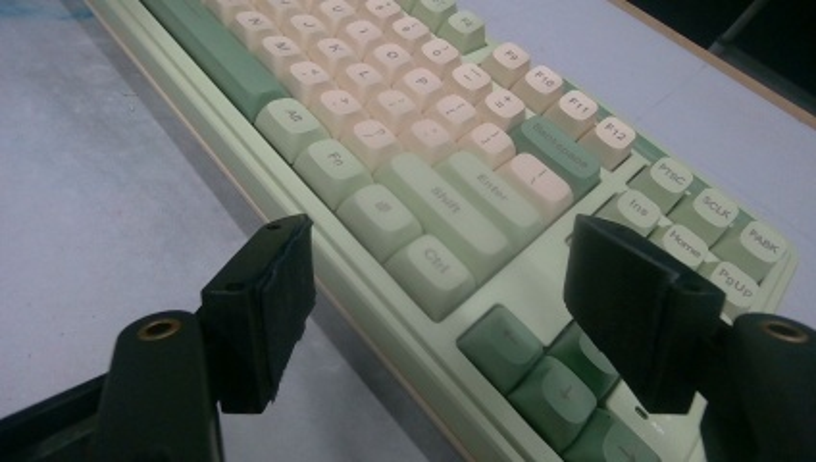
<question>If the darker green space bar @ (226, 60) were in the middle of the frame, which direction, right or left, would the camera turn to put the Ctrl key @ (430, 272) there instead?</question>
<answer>right</answer>
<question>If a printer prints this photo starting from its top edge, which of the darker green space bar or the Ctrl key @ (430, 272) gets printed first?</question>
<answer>the darker green space bar</answer>
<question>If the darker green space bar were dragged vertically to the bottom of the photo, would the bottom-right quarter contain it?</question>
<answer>no</answer>
